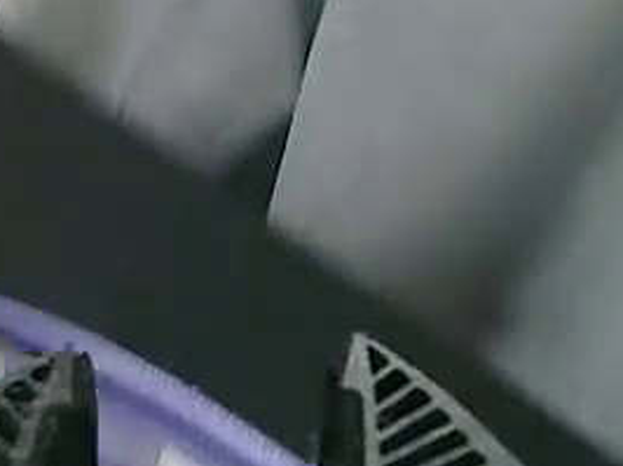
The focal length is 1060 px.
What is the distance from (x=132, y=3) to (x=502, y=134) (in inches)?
9.73

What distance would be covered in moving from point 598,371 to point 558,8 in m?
0.20

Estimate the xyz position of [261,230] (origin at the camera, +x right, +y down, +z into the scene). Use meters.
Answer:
(-0.024, -0.001, 0.513)

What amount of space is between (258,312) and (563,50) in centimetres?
21.5

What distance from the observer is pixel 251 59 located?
0.64 m

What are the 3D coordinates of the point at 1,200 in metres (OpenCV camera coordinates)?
(-0.145, -0.015, 0.484)

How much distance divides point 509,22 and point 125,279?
244mm

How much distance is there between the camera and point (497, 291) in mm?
635

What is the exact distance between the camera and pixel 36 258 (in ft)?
1.51

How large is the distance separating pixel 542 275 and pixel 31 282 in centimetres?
30.3

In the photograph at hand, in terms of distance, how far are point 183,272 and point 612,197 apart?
9.62 inches

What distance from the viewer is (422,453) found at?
0.346 feet

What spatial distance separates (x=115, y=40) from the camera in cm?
68.0

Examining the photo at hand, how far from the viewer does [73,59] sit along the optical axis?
694 mm

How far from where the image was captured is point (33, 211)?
482 millimetres

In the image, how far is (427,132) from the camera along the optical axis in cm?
59.7

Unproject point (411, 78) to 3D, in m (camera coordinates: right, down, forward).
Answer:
(0.054, -0.085, 0.589)

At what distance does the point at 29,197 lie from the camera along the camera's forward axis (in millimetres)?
489
